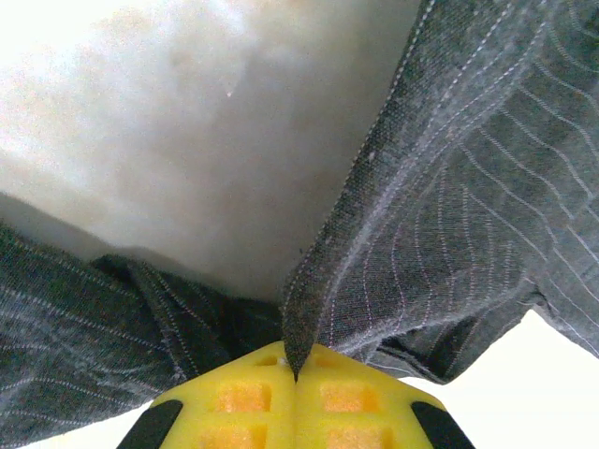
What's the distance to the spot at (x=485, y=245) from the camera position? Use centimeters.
Depth: 15.8 cm.

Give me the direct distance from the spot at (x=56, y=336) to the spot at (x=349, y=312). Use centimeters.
Roughly 9.9 cm in a straight line.

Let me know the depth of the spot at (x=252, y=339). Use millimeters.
The camera is 139 mm from the spot at (x=252, y=339).

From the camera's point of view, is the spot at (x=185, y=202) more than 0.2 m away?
Nope

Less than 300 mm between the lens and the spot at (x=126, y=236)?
Yep

